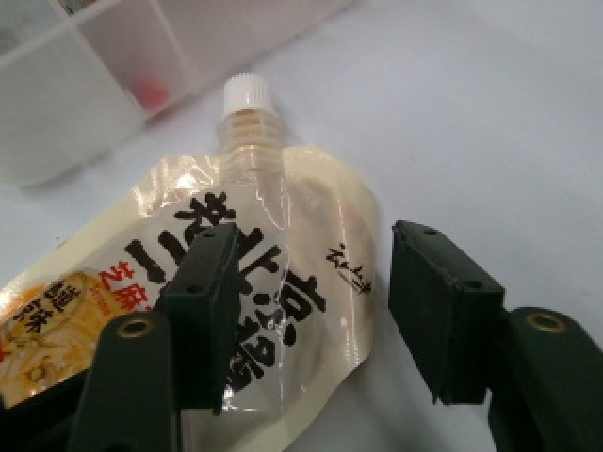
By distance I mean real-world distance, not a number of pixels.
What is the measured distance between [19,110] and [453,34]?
6.11 inches

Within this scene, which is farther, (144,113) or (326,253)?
(144,113)

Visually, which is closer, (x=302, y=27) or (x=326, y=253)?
(x=326, y=253)

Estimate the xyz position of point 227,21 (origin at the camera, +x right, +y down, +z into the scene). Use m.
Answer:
(-0.026, -0.072, 0.143)

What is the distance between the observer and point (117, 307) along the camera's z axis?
0.351 ft

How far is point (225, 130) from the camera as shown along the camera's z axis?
0.438ft

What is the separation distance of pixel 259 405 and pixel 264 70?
0.13 meters

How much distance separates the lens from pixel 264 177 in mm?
127

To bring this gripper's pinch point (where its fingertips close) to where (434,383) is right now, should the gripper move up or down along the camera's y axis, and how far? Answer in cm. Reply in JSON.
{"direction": "down", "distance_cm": 2.2}

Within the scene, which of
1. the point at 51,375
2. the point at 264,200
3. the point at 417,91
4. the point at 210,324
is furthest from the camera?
the point at 417,91

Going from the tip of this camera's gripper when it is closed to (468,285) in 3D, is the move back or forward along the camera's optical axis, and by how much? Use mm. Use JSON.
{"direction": "back", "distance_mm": 43}

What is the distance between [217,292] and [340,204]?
56 millimetres

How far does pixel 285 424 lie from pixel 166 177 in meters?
0.09

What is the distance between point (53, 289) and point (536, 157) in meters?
0.15

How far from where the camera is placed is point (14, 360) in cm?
9.9

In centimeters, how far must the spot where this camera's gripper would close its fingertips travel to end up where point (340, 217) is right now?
1.2

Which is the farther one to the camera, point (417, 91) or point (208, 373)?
point (417, 91)

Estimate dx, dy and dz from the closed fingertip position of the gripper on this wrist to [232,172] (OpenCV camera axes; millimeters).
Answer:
(-25, -24, 16)

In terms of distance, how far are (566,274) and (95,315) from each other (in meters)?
0.13

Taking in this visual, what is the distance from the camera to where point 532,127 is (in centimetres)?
13.6

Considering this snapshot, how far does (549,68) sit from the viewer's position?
0.15 metres

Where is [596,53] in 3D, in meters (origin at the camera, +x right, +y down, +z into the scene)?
(0.103, -0.060, 0.147)

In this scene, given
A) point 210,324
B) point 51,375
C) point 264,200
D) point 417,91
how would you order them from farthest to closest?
point 417,91, point 264,200, point 51,375, point 210,324

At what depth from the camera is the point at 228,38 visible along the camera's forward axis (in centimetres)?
14.9

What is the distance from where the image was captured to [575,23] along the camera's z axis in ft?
0.51

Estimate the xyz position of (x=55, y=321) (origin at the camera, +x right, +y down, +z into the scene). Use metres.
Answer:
(-0.066, 0.025, 0.106)

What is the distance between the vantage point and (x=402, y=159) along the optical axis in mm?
136
